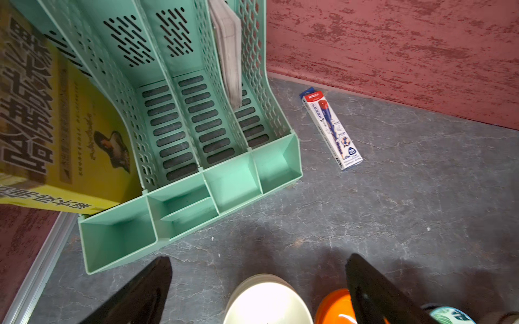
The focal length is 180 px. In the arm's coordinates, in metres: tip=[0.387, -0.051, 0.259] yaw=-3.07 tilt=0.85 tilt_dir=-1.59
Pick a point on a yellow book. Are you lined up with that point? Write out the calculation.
Yellow book: at (56, 126)
Going straight down, the gripper lands at: (243, 245)
Offset right in the picture ≈ -0.196 m
Offset up in the picture ≈ 0.110 m
Picture right, in the arm's axes = (cos(yaw), sin(yaw)) = (cos(-3.07), sin(-3.07)) = (-0.997, -0.072)
Picture up, in the arm's axes = (-sin(yaw), cos(yaw)) = (0.072, -0.997)
Move = offset right * picture right + offset up * picture up = -0.196 * (-0.997, -0.072) + 0.110 * (0.072, -0.997) = (0.203, -0.096) m
Target = tip + move = (0.387, -0.051) + (0.203, -0.096) = (0.590, -0.147) m
Length of the move = sqrt(0.203^2 + (-0.096)^2) = 0.225 m
Lined up (within 0.02 m)? 0.225 >= 0.02, so no
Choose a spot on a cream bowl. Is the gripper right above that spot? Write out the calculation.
Cream bowl: at (266, 302)
Going straight down, the gripper lands at: (243, 245)
Offset right in the picture ≈ 0.032 m
Offset up in the picture ≈ -0.069 m
Picture right, in the arm's axes = (cos(yaw), sin(yaw)) = (cos(-3.07), sin(-3.07)) = (-0.997, -0.072)
Picture up, in the arm's axes = (-sin(yaw), cos(yaw)) = (0.072, -0.997)
Move = offset right * picture right + offset up * picture up = 0.032 * (-0.997, -0.072) + (-0.069) * (0.072, -0.997) = (-0.037, 0.066) m
Target = tip + move = (0.387, -0.051) + (-0.037, 0.066) = (0.350, 0.015) m
Length of the move = sqrt((-0.037)^2 + 0.066^2) = 0.076 m
Lined up (within 0.02 m)? 0.076 >= 0.02, so no
